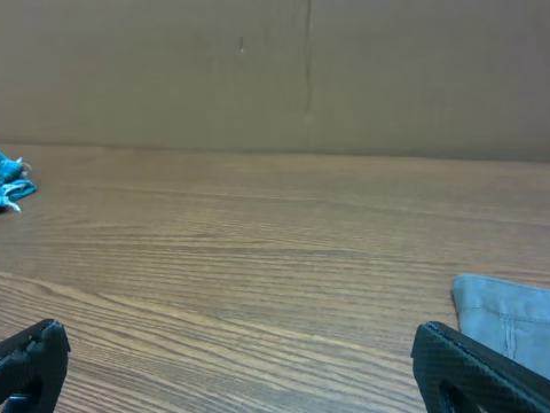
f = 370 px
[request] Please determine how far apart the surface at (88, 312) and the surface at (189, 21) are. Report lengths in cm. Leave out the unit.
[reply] 44.2
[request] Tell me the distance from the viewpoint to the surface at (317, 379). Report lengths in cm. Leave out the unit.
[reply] 27.9
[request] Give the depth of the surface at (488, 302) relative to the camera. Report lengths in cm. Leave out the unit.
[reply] 31.6
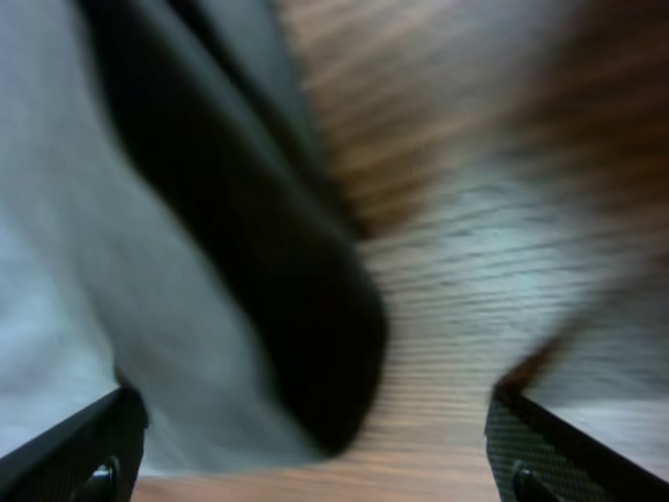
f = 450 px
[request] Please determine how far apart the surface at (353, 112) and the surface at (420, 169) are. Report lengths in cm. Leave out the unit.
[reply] 1.4
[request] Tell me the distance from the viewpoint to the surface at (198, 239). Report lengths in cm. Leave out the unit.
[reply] 9.8
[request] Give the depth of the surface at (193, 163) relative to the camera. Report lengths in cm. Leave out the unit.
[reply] 8.5
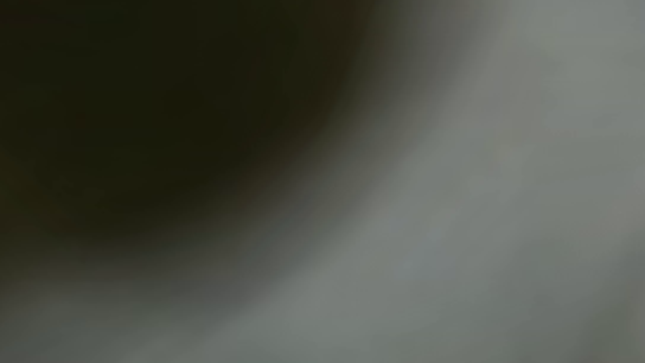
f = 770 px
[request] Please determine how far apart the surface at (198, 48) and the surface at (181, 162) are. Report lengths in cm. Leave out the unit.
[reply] 1.1
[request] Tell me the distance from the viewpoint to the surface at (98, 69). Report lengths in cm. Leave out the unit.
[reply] 6.7
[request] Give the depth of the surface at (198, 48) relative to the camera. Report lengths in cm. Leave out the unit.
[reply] 6.9
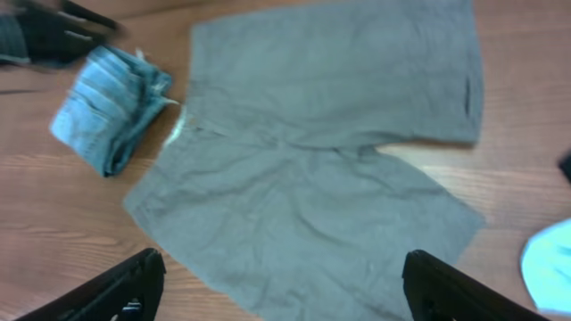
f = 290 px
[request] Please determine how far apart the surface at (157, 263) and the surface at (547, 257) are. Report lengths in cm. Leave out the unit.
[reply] 42.7
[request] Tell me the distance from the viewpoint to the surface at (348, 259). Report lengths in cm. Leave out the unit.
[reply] 40.9
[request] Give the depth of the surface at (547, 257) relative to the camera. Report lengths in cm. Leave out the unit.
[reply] 33.1
